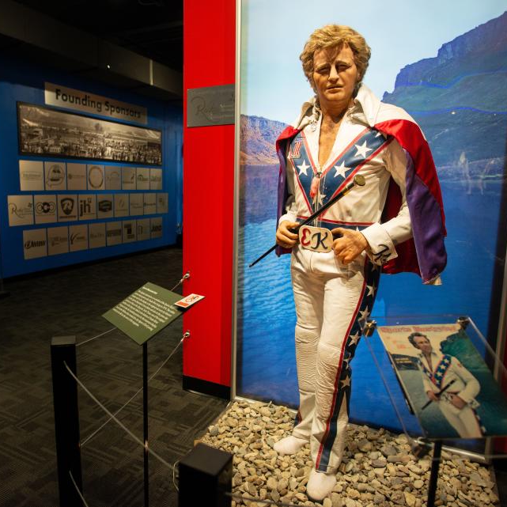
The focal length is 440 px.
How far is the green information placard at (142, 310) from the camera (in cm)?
158.0
